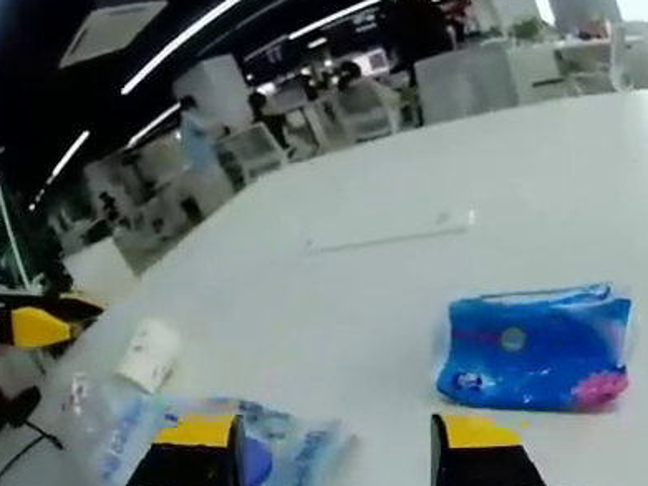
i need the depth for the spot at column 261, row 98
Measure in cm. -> 299.4 centimetres.
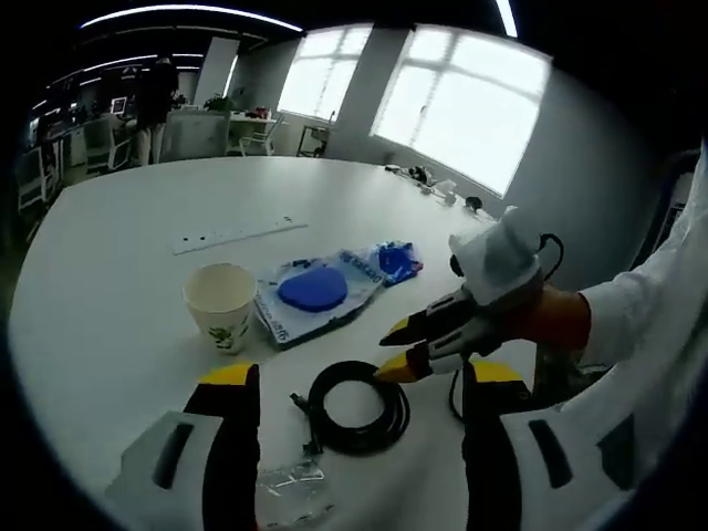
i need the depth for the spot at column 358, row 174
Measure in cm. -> 109.5 centimetres.
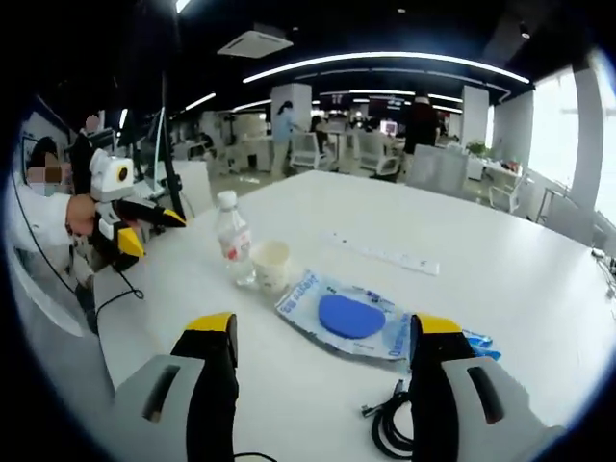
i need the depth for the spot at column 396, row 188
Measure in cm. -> 88.0 centimetres.
